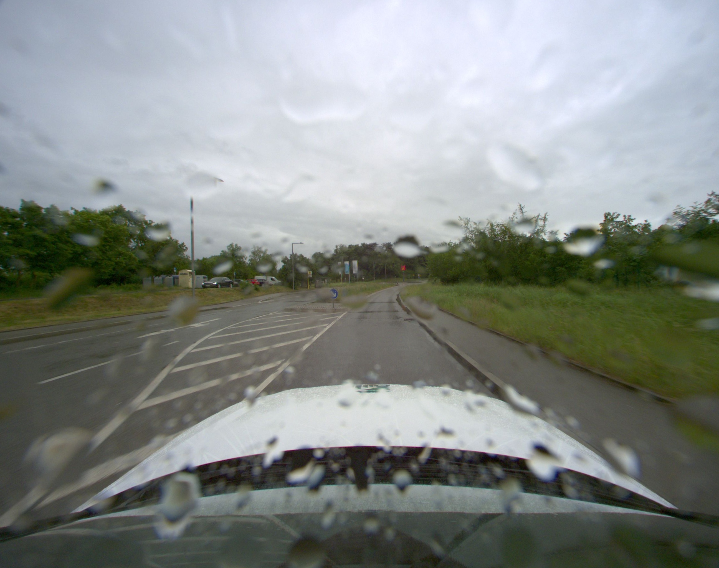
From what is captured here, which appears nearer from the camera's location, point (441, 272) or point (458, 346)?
point (458, 346)

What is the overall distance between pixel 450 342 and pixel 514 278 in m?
19.8

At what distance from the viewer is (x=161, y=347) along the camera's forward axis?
6.48 meters

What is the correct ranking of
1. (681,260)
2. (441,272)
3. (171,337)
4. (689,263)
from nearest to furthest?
(171,337) → (689,263) → (681,260) → (441,272)

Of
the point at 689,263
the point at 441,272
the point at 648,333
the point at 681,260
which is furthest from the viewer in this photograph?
the point at 441,272

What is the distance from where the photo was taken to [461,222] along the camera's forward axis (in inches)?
1034

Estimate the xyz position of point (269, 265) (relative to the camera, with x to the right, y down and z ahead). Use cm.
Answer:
(-2274, -398, 6433)

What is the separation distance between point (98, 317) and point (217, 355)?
9.88 meters

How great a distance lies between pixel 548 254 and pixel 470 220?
7138mm

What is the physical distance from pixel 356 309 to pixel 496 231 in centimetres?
1888

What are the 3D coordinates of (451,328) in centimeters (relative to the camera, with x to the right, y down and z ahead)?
(260, 136, 803)

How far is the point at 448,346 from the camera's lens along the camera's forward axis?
20.1ft

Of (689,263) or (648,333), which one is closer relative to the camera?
(648,333)

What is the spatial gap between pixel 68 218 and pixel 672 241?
1542 inches

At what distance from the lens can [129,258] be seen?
2236cm

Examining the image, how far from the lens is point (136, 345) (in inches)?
260

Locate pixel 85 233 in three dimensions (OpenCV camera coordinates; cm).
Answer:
(-2093, -361, 2017)

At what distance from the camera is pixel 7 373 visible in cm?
457

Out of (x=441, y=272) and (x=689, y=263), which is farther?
(x=441, y=272)

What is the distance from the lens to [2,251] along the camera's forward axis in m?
14.2

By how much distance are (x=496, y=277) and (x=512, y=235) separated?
3.95m

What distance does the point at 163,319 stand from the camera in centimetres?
1182

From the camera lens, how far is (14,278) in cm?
1878
